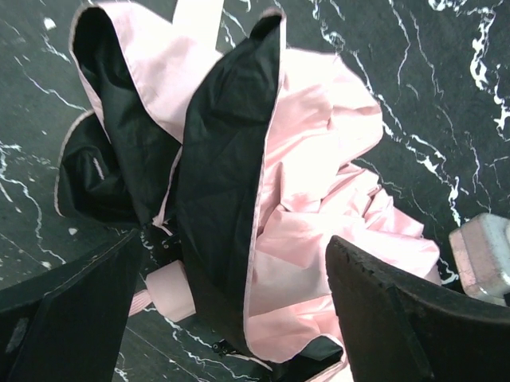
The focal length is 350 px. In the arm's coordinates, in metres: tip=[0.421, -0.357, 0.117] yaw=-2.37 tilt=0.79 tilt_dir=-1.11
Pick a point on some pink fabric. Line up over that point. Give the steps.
Pink fabric: pixel (315, 107)
Going straight down, the gripper lands at: (230, 235)
Offset right in the image ≈ 0.039 m
Offset up in the image ≈ 0.056 m
Image right, in the arm's axes = (cos(yaw), sin(yaw)) = (cos(-2.37), sin(-2.37)) = (-0.717, -0.697)
Image up, in the arm's axes = (-sin(yaw), cos(yaw)) = (0.697, -0.717)
Move = offset right * image right + offset up * image up = 0.039 * (-0.717, -0.697) + 0.056 * (0.697, -0.717) = (0.011, -0.067) m
Target = tip + move = (0.421, -0.357) + (0.011, -0.067) = (0.432, -0.424) m
Length of the move = sqrt(0.011^2 + (-0.067)^2) = 0.068 m
Lined up before moving (within 0.02 m)? 0.068 >= 0.02, so no
